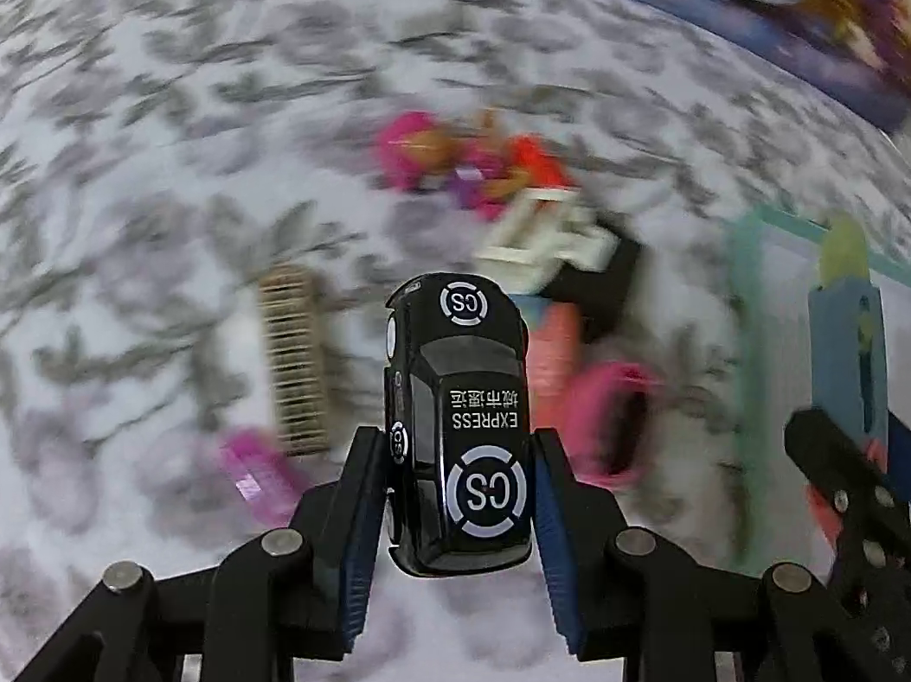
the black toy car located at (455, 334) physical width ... 0.030 metres
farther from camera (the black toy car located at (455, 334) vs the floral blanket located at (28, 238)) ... The floral blanket
